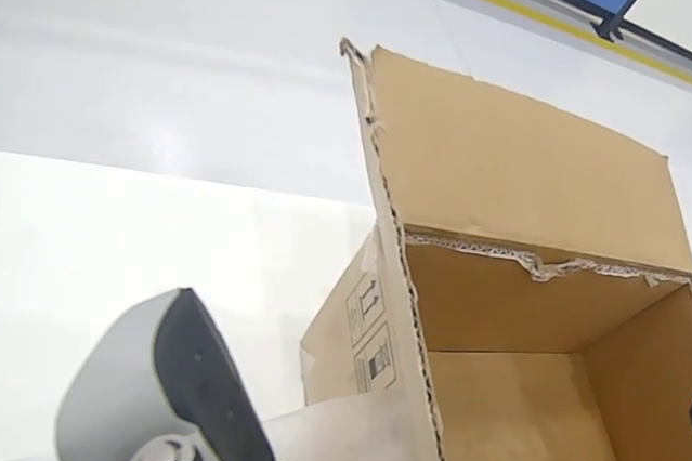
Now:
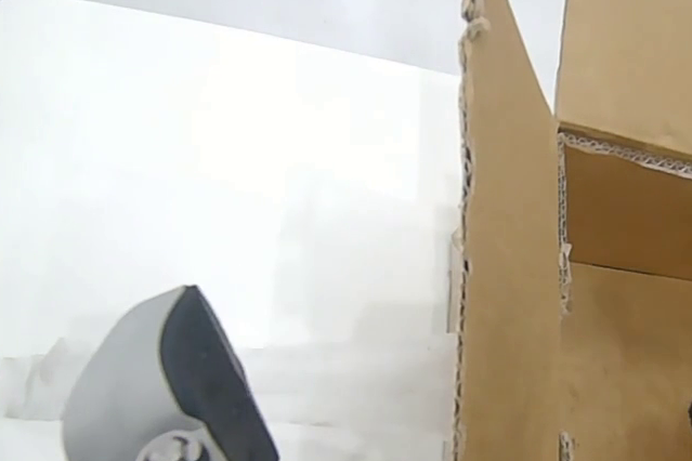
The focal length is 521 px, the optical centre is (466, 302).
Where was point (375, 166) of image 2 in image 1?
[142, 271]
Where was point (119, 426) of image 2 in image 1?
on the gripper
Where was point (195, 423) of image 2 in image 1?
on the gripper
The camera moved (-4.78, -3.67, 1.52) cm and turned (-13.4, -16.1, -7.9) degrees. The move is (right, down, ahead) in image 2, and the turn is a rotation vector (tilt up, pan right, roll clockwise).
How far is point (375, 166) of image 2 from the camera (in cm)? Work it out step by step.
Match in image 1: (142, 271)
Lens distortion: too large to triangulate
Depth by eye ≈ 38.6 cm
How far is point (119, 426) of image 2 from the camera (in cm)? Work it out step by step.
Match in image 1: it moves with the camera, so can't triangulate
Depth by eye ≈ 8.3 cm
